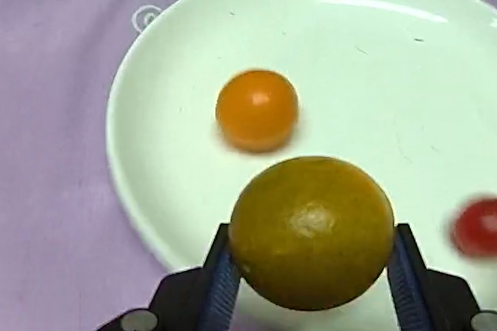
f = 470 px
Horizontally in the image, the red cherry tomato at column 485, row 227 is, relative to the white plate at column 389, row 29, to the right.
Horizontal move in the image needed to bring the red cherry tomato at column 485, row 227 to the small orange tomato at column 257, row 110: left.
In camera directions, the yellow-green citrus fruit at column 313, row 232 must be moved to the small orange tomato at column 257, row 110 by 0.024 meters left, 0.029 meters up and 0.102 meters forward.
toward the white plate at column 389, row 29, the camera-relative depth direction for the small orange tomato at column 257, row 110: farther
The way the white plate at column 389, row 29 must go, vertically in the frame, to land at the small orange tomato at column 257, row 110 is down.
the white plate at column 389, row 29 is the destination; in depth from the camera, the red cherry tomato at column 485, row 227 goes farther
